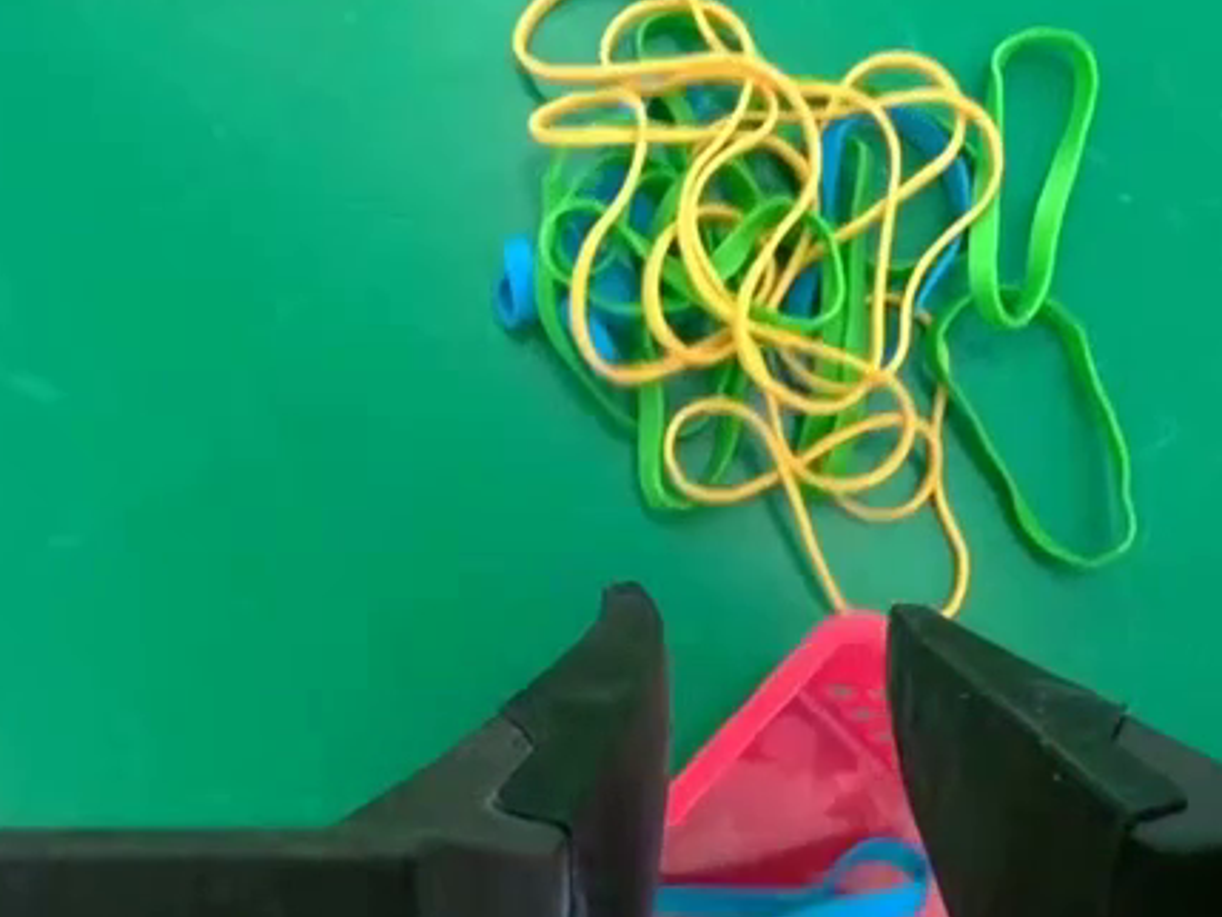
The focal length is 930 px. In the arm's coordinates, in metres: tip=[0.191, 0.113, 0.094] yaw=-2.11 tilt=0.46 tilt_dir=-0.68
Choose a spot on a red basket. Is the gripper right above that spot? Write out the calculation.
Red basket: pixel (770, 798)
Going straight down, the gripper lands at: (711, 602)
Gap right in the picture ≈ 0.013 m
Gap up in the picture ≈ -0.043 m
Picture right, in the arm's axes = (cos(yaw), sin(yaw)) = (cos(-2.11), sin(-2.11)) = (-0.513, -0.858)
Picture up, in the arm's axes = (-sin(yaw), cos(yaw)) = (0.858, -0.513)
Move = gap right × picture right + gap up × picture up = 0.013 × (-0.513, -0.858) + (-0.043) × (0.858, -0.513) = (-0.044, 0.011) m
Target = tip + move = (0.191, 0.113) + (-0.044, 0.011) = (0.147, 0.124) m
Length of the move = √((-0.044)² + 0.011²) = 0.045 m
Lined up (within 0.02 m)? 0.045 ≥ 0.02, so no
